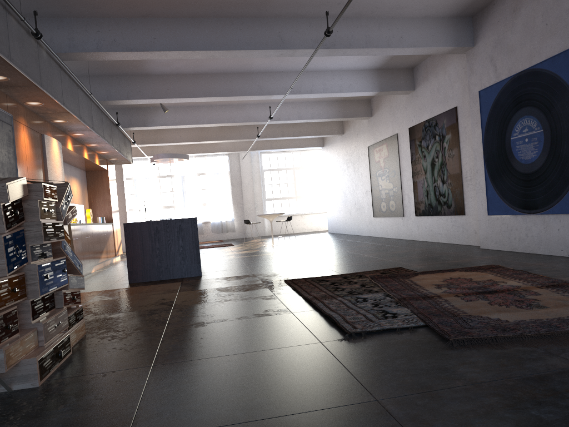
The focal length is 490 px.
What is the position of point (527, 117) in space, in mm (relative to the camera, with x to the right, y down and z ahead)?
(3244, -1558, 7189)

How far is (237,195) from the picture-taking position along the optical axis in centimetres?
2177

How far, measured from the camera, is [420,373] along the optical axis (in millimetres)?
2564

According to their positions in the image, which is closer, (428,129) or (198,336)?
(198,336)

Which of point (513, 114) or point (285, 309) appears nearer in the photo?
point (285, 309)

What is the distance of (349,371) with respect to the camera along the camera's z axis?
2.70 m

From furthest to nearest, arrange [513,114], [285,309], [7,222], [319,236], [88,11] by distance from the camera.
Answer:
[319,236] > [513,114] > [88,11] > [285,309] > [7,222]

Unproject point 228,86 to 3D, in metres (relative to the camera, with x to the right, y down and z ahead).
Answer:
(-1.64, -2.91, 10.41)

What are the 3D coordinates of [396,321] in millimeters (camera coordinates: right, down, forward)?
(677, 723, 3657)

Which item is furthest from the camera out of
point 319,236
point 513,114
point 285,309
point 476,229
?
point 319,236

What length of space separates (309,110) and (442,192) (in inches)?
197

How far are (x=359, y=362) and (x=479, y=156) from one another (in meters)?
6.61

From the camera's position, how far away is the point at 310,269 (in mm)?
7678

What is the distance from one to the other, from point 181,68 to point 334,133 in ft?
25.7

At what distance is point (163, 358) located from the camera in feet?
10.7

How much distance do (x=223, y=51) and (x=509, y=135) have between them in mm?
4618

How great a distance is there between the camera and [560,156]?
6597 millimetres

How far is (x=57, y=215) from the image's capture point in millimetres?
3760

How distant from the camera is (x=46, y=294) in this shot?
11.5 ft

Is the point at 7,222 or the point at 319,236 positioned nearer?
the point at 7,222

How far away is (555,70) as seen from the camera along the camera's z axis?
655cm

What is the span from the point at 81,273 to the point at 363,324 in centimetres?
255

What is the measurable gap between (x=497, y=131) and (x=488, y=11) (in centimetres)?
193
